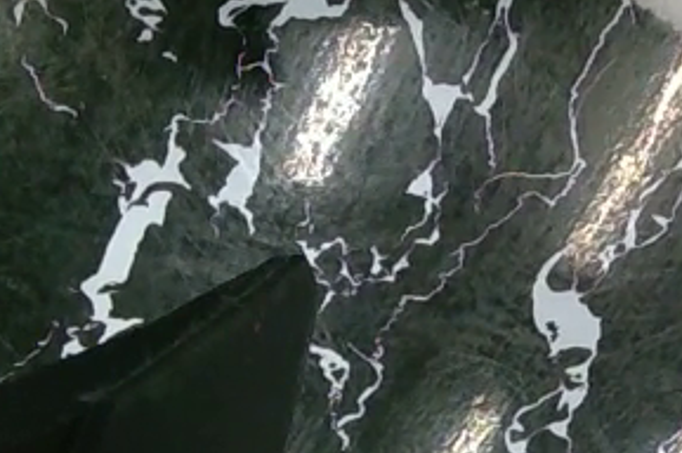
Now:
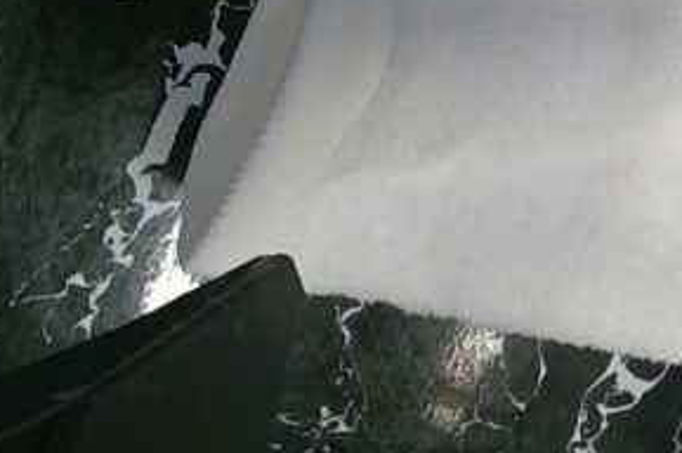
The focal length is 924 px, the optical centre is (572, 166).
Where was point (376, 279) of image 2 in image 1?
moved
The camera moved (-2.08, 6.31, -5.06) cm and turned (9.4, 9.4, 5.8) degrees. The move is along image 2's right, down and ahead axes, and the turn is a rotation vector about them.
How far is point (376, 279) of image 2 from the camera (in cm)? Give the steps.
In image 1: it moved, so can't triangulate
Depth by eye ≈ 22.7 cm
